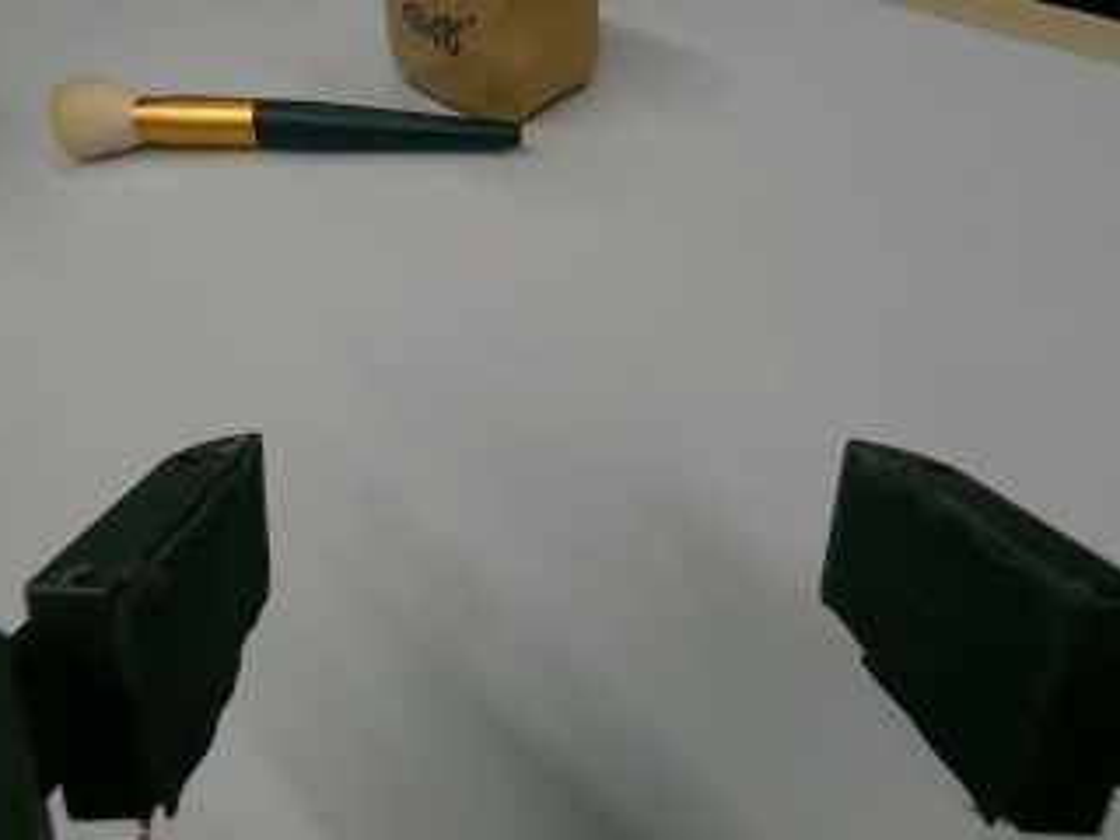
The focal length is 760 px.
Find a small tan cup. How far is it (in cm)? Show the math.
Position in the image: (495, 57)
Edges: (397, 61), (593, 61)
Apparent span = 593 - 397 = 196 px
Real span: about 7.6 cm
Depth = focal length * real span / apparent span = 760 * 7.6 / 196 = 29.5 cm
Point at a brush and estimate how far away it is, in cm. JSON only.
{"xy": [110, 120], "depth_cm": 28.3}
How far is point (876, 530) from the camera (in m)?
0.089
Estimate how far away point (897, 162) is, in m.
0.267
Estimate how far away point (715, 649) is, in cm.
16.3
